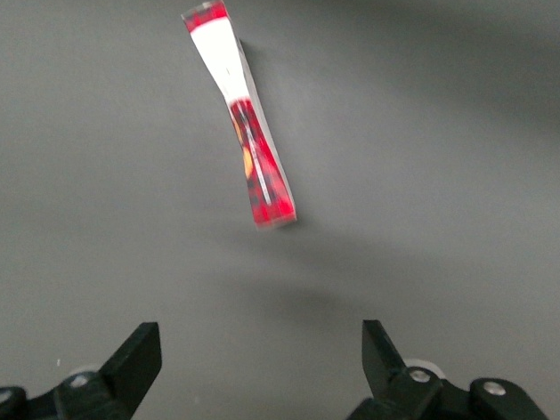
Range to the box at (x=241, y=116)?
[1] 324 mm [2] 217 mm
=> 1
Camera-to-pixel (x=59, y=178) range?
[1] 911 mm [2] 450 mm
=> 2
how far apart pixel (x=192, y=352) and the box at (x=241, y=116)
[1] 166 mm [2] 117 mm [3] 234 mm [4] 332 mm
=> 4
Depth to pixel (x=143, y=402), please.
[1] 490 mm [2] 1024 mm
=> 1
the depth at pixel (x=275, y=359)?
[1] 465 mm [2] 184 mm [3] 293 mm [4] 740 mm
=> 1
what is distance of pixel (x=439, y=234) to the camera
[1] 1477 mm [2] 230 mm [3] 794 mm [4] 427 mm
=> 4
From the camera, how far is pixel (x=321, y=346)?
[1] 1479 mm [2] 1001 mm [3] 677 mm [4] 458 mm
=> 4
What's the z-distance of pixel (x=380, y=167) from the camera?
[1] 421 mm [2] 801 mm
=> 1
